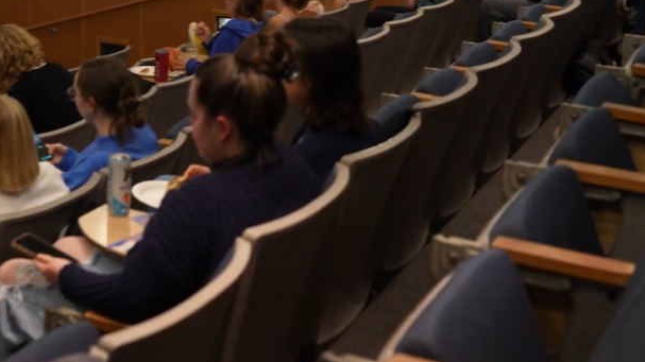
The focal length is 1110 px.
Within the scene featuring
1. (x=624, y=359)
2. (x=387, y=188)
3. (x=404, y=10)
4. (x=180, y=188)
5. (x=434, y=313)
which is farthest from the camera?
(x=404, y=10)

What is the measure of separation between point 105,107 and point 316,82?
82 centimetres

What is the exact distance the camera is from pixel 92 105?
3218mm

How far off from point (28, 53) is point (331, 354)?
321 cm

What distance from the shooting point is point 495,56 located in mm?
3656

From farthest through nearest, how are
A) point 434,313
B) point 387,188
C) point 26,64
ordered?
point 26,64 → point 387,188 → point 434,313

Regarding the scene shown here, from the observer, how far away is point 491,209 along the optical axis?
11.3ft

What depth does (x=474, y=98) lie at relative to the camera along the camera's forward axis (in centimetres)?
302

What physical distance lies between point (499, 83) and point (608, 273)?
151 cm

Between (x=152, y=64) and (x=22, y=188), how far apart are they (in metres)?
3.24

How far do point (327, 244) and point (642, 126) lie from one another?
2.50 ft

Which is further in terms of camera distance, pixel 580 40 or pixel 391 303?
pixel 580 40

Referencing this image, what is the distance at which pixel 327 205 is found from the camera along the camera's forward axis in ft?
6.68

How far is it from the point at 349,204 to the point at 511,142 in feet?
5.40

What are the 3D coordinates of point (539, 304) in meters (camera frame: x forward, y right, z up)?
(1.81, 0.35, -0.20)

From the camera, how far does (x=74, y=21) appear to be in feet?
31.4

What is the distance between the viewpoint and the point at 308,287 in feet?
7.34

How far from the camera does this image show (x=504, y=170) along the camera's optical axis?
2.38 metres

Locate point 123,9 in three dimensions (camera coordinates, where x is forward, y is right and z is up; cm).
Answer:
(930, -167, 145)

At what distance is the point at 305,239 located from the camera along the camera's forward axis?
2.01 meters

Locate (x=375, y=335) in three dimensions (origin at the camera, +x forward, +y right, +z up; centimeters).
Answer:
(267, 13, -37)

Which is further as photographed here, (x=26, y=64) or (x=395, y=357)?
(x=26, y=64)

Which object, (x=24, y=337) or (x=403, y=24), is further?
(x=403, y=24)
